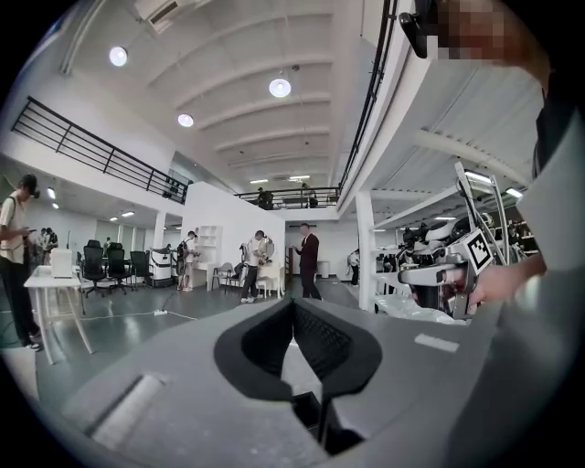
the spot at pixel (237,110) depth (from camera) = 4.18 m
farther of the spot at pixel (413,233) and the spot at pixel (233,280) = the spot at pixel (233,280)
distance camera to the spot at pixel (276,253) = 3.87 m
